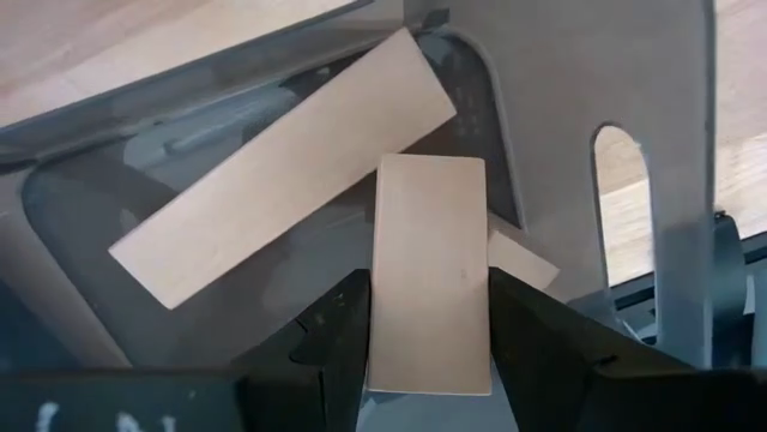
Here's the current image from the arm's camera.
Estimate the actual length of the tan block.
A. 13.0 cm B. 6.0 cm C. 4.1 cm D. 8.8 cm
B. 6.0 cm
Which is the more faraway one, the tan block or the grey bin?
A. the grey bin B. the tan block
A. the grey bin
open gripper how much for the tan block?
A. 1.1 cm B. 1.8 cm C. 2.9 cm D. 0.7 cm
C. 2.9 cm
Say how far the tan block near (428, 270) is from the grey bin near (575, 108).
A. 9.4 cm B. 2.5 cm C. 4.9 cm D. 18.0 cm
A. 9.4 cm
